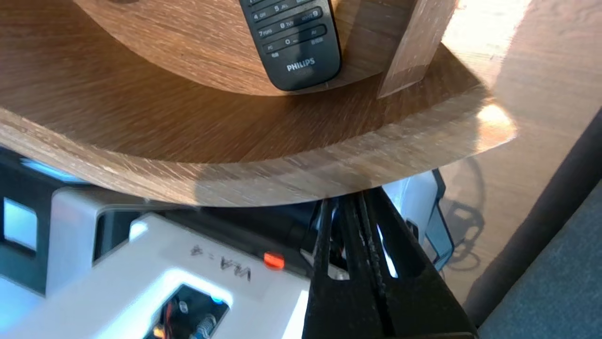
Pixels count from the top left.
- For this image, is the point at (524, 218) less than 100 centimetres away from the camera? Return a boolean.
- True
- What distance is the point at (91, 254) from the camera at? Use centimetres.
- Its depth is about 30.9 centimetres.
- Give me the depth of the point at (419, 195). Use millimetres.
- Estimated at 486 millimetres.
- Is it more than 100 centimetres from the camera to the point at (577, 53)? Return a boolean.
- False
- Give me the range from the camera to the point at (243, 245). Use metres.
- 0.321 metres from the camera.
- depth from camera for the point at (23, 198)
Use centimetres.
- Depth: 32.3 centimetres.
